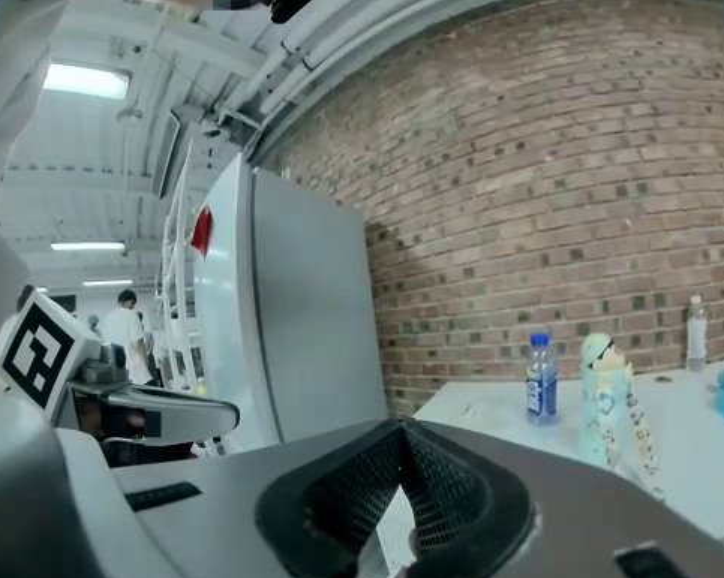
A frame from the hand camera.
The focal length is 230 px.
Question: How far is point (433, 393) from where the picture was taken, in cm? Answer in a sentence.
Answer: Point (433, 393) has a depth from the camera of 82.4 centimetres.

Question: Tell me which of point (448, 330) and point (544, 258) is more distant from the lens. Answer in a sentence.
Answer: When point (448, 330) and point (544, 258) are compared by camera distance, the farther is point (448, 330).

Question: At what distance from the camera does point (338, 123) appear, in cm? Answer in a sentence.
Answer: Measured from the camera, point (338, 123) is 121.6 centimetres away.

